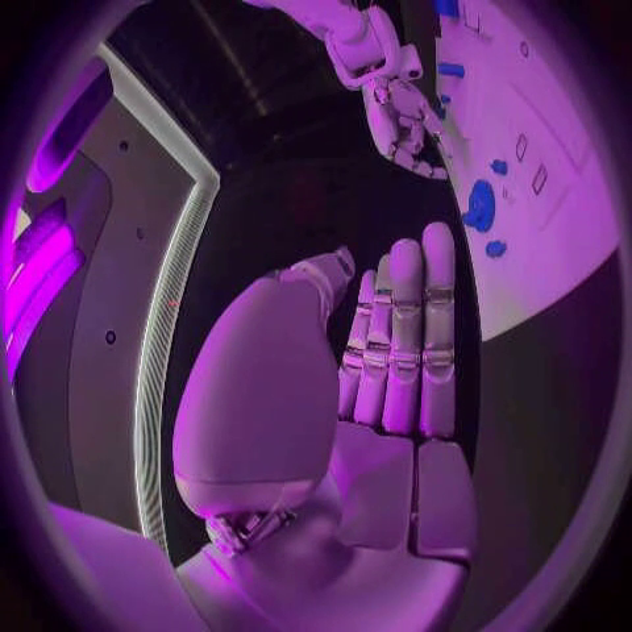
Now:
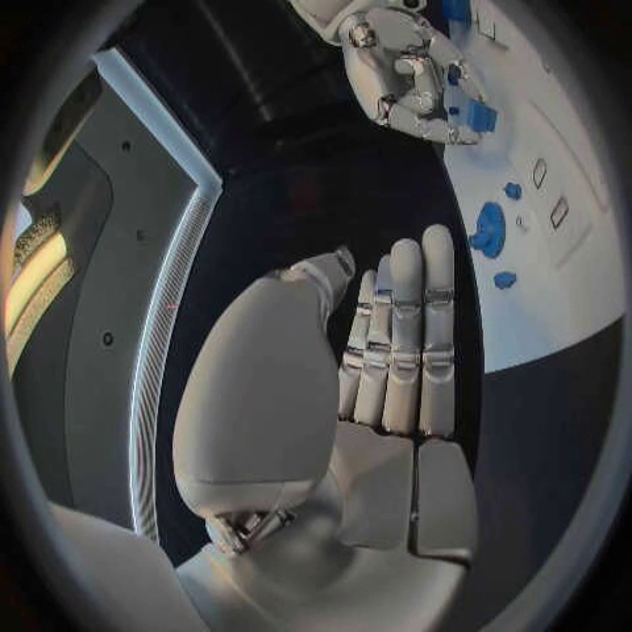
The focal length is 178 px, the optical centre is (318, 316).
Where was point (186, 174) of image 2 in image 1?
[184, 171]
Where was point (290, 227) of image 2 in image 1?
[289, 219]
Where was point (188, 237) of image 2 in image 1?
[188, 234]
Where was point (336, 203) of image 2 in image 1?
[334, 194]
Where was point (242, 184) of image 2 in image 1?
[240, 180]
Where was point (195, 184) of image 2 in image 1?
[193, 181]
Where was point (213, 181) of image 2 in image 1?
[212, 177]
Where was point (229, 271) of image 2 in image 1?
[230, 266]
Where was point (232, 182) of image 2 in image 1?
[230, 177]
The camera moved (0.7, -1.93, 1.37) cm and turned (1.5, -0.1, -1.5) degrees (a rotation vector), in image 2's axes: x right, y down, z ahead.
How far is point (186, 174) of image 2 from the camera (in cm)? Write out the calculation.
Same point in image 1: (184, 171)
Lens distortion: too large to triangulate
Estimated depth: about 124.3 cm
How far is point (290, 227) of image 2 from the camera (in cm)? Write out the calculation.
Same point in image 1: (289, 219)
Lens distortion: too large to triangulate
Estimated depth: about 88.9 cm
